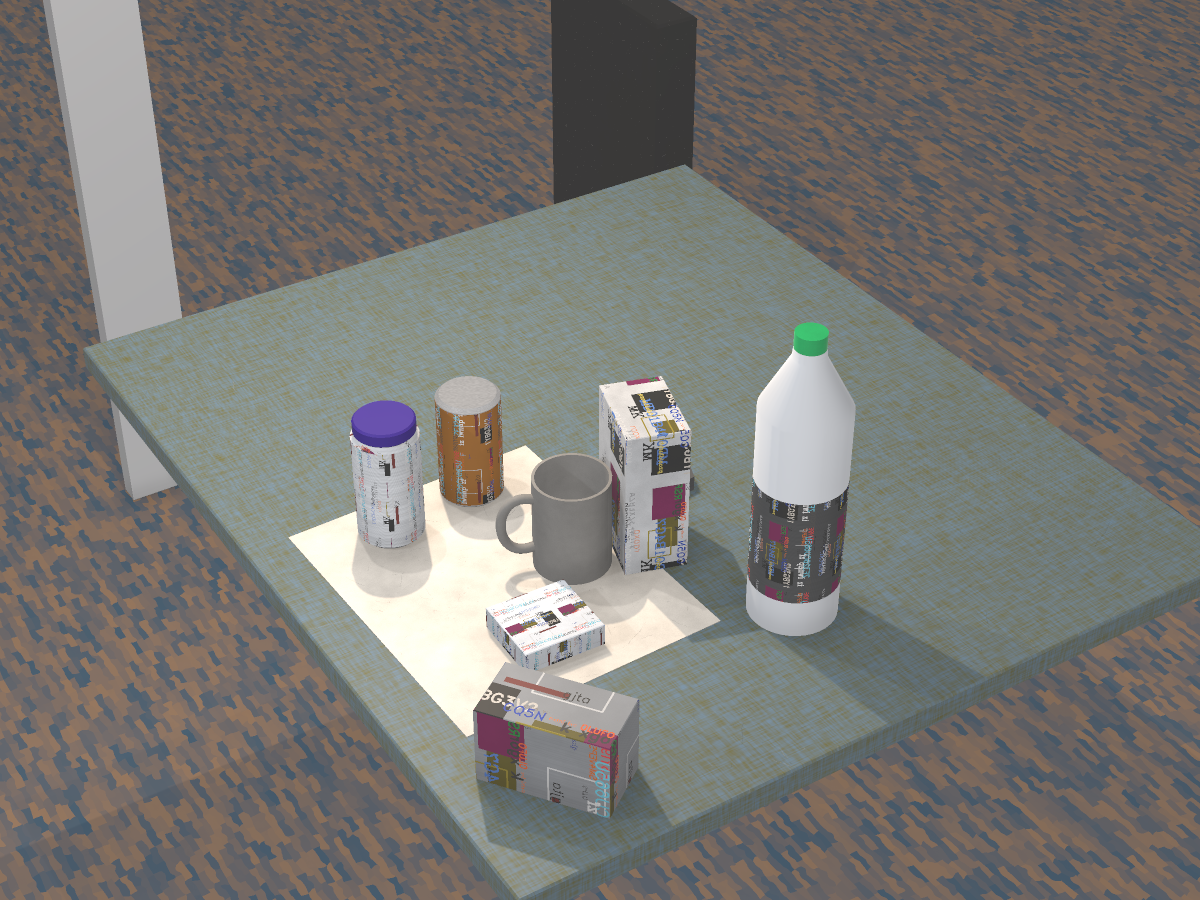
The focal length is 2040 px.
To grasp the box at [545, 626], the gripper must open about 0.1 m.
The direct distance between the box at [545, 626] and the jar at [387, 474] works out to 0.2 m.
